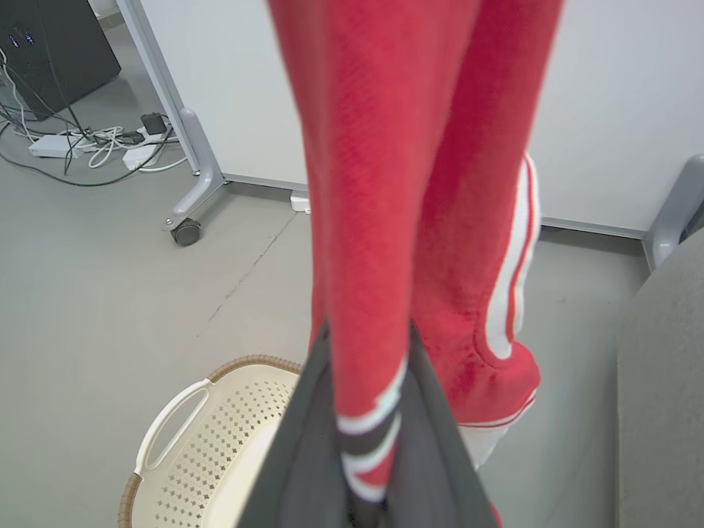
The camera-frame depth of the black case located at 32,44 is 55 inches.
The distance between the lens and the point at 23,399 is 25 inches.
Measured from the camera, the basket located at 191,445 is 18 inches away.
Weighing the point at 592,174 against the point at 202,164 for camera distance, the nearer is the point at 592,174.
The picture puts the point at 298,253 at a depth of 32 inches.
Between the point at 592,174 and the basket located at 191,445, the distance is 28 inches.
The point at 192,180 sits 42 inches from the camera.
